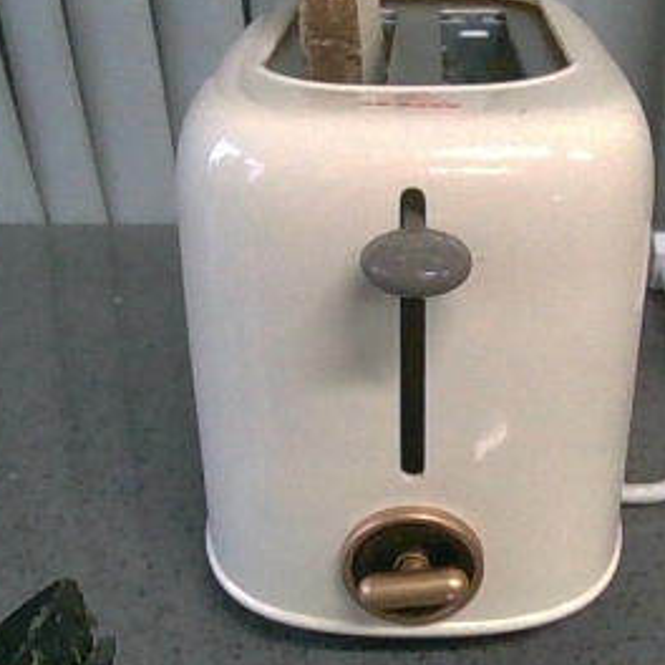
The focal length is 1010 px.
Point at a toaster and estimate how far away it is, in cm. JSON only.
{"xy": [414, 248], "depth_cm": 21.8}
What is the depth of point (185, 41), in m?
0.569
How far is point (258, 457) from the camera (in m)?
0.269
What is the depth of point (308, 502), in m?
0.271
